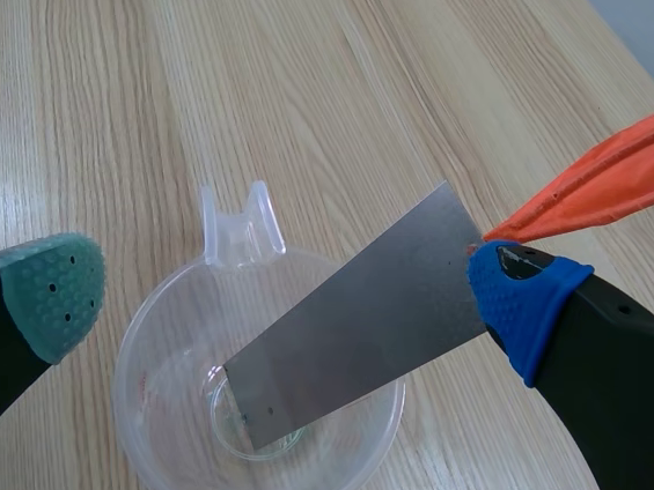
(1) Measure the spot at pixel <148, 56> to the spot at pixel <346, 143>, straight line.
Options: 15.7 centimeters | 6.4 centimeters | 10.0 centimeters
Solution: 15.7 centimeters
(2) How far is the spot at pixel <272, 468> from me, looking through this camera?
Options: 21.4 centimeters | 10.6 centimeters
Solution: 21.4 centimeters
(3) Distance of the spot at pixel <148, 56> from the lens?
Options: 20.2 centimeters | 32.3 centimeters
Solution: 32.3 centimeters
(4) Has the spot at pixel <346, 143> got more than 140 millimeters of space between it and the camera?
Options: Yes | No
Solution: Yes
